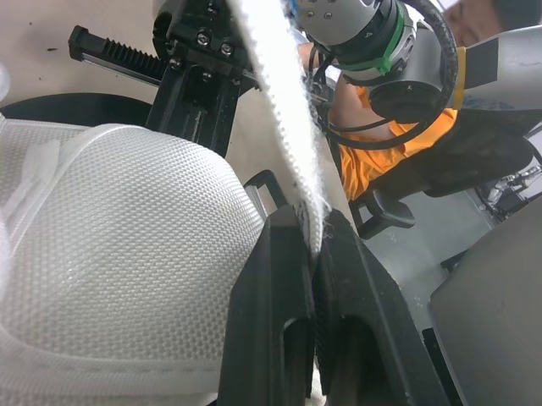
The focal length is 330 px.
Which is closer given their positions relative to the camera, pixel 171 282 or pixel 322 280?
pixel 322 280

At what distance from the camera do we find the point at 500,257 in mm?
275

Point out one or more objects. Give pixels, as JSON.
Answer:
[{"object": "white webbing strap", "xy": [279, 101]}]

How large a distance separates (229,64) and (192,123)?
3.0 cm

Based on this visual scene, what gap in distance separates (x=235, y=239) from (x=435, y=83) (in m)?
0.236

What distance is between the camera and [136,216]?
0.310ft

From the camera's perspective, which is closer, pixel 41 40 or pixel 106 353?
pixel 106 353

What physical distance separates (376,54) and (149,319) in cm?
23.5

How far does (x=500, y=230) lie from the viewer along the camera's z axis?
0.289 meters

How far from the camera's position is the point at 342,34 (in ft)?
0.745

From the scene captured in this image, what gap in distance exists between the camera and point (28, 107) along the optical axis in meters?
0.141

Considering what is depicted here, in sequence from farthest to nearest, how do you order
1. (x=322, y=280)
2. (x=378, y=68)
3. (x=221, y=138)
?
(x=378, y=68) > (x=221, y=138) > (x=322, y=280)

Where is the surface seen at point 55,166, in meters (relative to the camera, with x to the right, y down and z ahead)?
(-0.062, -0.010, 0.094)

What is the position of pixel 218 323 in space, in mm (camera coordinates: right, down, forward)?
(-14, 30, 82)

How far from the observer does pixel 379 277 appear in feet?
0.209

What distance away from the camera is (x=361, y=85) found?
0.912ft

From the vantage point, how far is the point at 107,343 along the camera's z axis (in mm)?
74

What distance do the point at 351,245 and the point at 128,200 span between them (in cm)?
6.5
